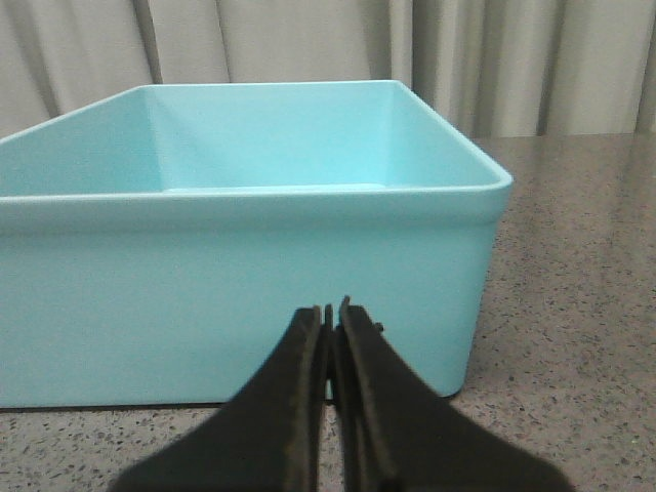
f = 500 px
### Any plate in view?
No

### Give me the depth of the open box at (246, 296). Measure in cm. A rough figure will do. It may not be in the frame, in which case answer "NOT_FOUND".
19 cm

